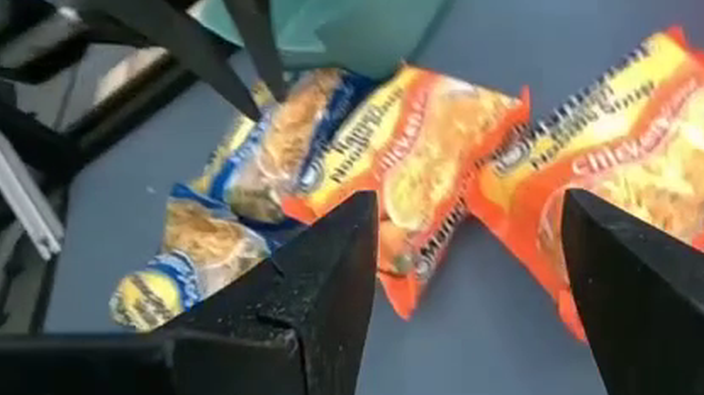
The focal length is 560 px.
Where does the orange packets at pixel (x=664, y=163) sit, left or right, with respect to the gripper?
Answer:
Right.
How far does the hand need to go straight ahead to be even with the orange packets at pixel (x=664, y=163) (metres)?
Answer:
0.108 metres.
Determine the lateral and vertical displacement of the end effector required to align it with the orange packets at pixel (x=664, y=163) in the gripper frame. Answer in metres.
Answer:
0.083 metres right; 0.036 metres down.
